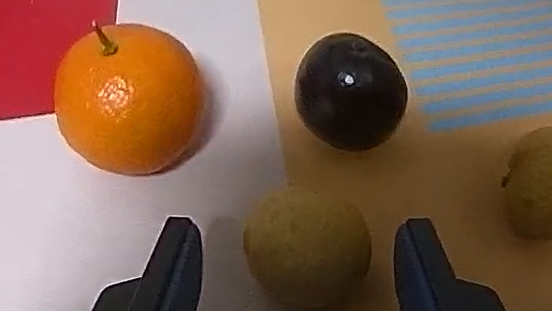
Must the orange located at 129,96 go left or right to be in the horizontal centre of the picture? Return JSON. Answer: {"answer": "right"}
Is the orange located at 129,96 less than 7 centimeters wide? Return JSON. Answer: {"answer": true}
